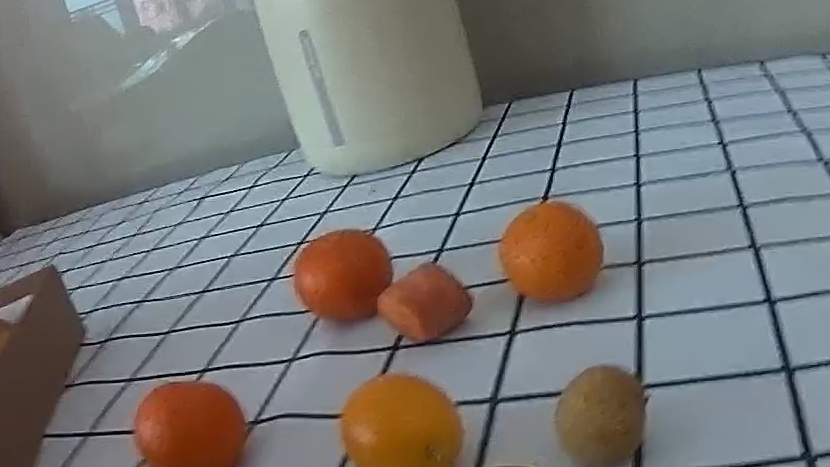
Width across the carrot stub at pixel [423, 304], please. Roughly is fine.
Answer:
3 centimeters
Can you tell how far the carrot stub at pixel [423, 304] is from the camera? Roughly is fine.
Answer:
27 centimeters
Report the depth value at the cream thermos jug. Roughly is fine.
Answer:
42 centimeters
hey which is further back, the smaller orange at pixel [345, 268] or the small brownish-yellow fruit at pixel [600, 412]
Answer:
The smaller orange
